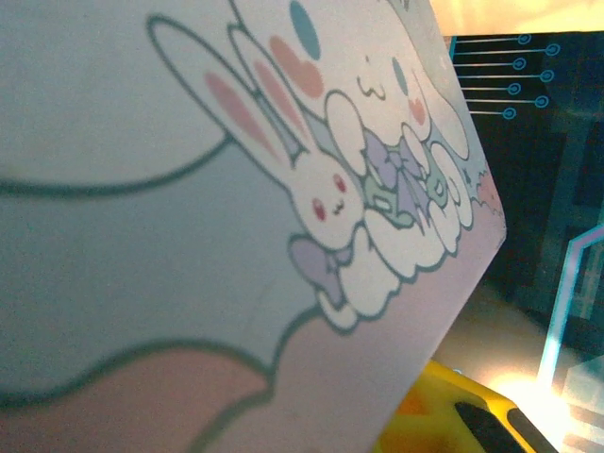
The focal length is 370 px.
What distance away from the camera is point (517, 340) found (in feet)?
1.84

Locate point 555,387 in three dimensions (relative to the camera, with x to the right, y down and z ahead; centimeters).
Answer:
(37.4, 23.8, 53.6)

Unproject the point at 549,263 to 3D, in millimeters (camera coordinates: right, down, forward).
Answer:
(364, 56, 535)

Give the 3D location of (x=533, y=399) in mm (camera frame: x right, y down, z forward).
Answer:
(352, 264, 552)

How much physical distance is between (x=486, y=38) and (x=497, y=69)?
5.4 centimetres

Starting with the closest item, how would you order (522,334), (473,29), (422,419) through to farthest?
(422,419)
(473,29)
(522,334)

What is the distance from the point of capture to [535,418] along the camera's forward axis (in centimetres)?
55.2

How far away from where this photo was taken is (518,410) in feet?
0.37

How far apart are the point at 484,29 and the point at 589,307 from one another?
0.41 meters

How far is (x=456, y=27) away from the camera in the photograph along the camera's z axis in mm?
414

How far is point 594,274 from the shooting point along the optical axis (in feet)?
1.67

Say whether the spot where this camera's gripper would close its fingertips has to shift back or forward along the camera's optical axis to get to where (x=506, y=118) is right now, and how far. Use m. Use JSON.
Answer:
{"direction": "forward", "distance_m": 0.464}

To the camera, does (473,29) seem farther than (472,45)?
No

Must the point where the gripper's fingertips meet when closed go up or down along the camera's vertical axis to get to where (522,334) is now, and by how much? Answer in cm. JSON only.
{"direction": "down", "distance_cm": 13.2}

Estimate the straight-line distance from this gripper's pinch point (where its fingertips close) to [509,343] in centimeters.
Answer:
59.0

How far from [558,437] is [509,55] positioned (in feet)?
1.89

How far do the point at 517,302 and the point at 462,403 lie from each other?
1.930ft

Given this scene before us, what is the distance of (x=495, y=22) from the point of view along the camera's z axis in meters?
0.39

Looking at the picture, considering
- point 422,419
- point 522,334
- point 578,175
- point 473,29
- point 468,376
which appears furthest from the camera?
point 468,376

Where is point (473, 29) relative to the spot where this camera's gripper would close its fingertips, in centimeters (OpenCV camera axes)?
(19.1, -25.5, 31.6)

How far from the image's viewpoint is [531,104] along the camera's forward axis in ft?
1.77

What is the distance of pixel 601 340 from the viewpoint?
1.665 ft

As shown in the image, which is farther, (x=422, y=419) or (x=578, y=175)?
(x=578, y=175)

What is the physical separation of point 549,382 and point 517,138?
0.37 meters

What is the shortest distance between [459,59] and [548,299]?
396mm

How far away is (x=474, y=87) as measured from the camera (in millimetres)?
578

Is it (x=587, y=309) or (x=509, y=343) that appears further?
(x=509, y=343)
